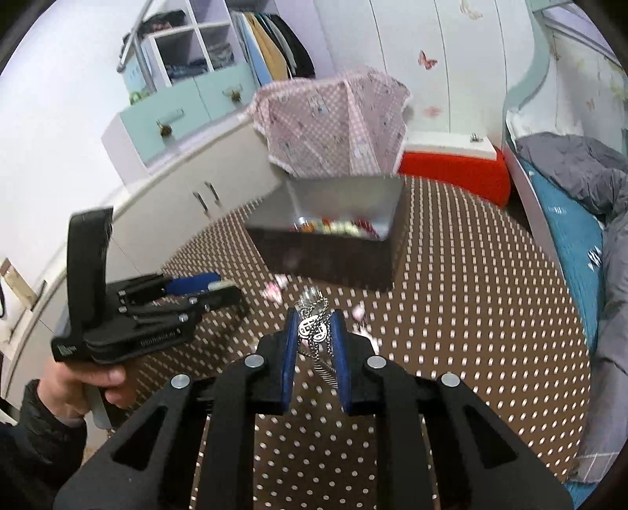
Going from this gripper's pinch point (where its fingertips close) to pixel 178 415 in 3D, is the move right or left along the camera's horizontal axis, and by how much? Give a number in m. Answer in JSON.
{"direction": "left", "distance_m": 0.036}

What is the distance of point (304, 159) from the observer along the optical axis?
3.548 feet

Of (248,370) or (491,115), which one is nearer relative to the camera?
(248,370)

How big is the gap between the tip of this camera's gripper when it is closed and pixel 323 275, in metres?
0.11

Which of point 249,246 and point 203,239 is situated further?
point 203,239

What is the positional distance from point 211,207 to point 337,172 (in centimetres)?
55.9

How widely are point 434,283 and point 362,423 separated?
5.44 inches

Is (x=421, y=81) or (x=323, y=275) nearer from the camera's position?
(x=323, y=275)

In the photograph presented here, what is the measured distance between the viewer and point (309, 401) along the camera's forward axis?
160 millimetres

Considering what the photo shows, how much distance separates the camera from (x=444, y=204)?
277 millimetres

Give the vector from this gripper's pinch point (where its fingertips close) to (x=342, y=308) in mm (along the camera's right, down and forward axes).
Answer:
(25, 11, 85)

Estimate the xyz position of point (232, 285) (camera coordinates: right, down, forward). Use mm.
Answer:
(-77, 28, 223)

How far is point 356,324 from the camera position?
200mm

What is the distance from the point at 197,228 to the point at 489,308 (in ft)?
2.99

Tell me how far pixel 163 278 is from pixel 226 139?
86.2cm

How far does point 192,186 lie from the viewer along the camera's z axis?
793 millimetres

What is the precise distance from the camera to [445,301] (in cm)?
18.9

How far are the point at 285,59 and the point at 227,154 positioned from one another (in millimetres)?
736

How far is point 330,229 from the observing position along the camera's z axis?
0.29m

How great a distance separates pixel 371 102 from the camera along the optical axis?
91.4 centimetres

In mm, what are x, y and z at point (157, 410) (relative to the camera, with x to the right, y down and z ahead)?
(-42, 42, 46)

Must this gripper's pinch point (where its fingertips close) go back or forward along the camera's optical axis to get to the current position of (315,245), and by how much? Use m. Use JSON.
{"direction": "forward", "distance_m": 0.076}

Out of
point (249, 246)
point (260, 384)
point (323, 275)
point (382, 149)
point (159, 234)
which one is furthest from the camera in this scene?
point (382, 149)

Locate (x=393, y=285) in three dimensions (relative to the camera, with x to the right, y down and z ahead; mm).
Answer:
(74, 27, 216)

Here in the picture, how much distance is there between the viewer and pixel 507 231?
0.712 feet

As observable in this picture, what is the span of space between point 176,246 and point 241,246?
0.60 metres

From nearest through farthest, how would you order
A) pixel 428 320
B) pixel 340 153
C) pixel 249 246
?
pixel 428 320
pixel 249 246
pixel 340 153
